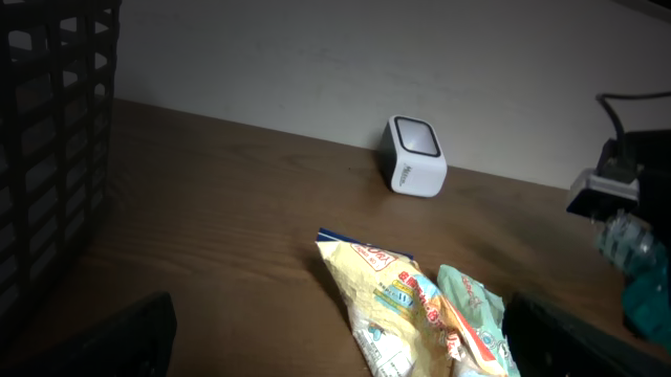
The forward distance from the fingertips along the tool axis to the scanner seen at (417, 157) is 0.40m.
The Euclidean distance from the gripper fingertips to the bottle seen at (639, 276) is 0.29m.
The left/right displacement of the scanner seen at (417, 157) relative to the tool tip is 0.12m right.
